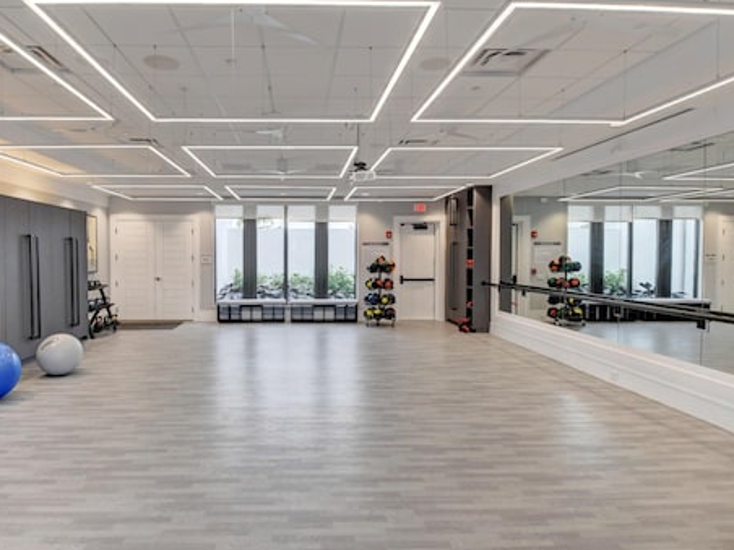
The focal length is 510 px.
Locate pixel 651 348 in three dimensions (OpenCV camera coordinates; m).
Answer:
(3.22, 0.83, 6.28)

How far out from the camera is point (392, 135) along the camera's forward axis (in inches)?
302

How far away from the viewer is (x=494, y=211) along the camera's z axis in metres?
10.8

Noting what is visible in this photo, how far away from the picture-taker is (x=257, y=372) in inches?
271

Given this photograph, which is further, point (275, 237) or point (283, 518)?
point (275, 237)

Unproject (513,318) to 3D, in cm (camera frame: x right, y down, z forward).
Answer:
(269, 82, 994)

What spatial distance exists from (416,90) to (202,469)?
14.4ft

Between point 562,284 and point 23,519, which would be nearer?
point 23,519

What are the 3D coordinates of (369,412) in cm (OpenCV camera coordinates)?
(0, 138, 514)

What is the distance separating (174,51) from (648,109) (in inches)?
163

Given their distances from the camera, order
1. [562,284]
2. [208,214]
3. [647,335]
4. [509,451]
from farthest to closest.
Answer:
[208,214]
[562,284]
[647,335]
[509,451]

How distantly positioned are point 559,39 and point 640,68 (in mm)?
1314

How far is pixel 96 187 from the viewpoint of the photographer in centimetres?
1037

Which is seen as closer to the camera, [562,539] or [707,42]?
[562,539]

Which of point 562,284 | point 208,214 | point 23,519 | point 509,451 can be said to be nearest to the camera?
point 23,519

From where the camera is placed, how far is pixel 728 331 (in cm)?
533

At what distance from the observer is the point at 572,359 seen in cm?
768

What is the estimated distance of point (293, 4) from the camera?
2.43m

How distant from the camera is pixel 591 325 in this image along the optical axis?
769 centimetres

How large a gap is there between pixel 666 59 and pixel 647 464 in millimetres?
3527

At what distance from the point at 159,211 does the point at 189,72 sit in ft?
26.5

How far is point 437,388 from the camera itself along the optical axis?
6.23 metres

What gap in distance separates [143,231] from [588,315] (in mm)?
9885
